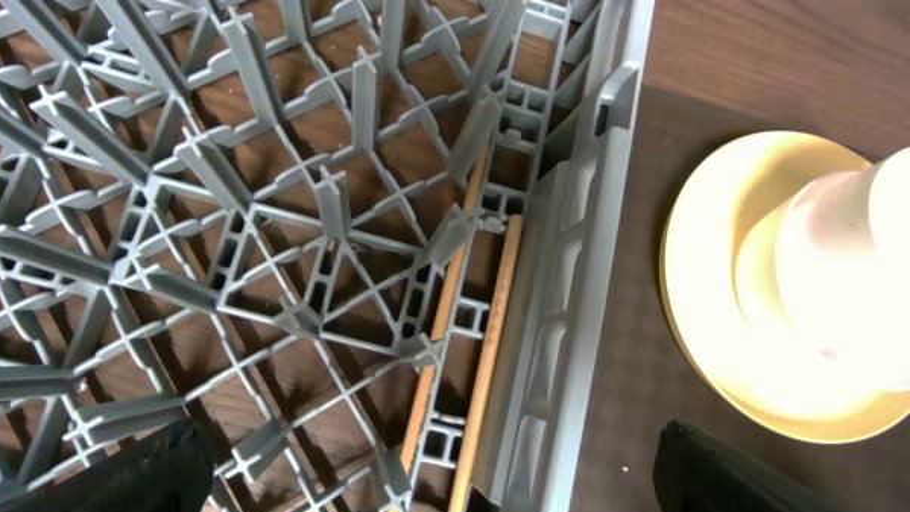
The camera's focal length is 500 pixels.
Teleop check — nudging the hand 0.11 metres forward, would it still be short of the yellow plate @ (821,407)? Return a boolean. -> True
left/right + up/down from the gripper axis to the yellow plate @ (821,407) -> Right by 0.231 metres, down by 0.124 metres.
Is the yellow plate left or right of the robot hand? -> Right.
